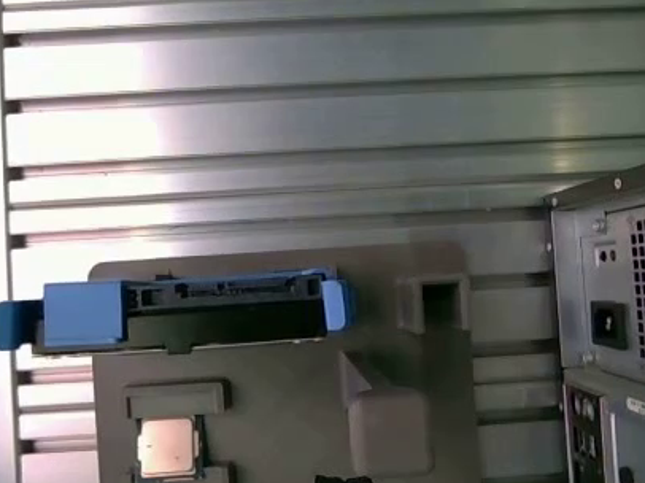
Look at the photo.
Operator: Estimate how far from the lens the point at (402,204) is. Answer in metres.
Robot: 0.373 metres
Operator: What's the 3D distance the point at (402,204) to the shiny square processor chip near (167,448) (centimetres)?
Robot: 19.3 centimetres
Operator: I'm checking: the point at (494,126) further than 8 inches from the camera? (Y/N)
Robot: Y
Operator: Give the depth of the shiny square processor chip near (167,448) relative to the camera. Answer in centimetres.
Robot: 34.1 centimetres
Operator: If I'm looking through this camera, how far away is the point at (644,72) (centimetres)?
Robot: 38.5 centimetres
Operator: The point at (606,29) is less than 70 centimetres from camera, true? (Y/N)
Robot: Y
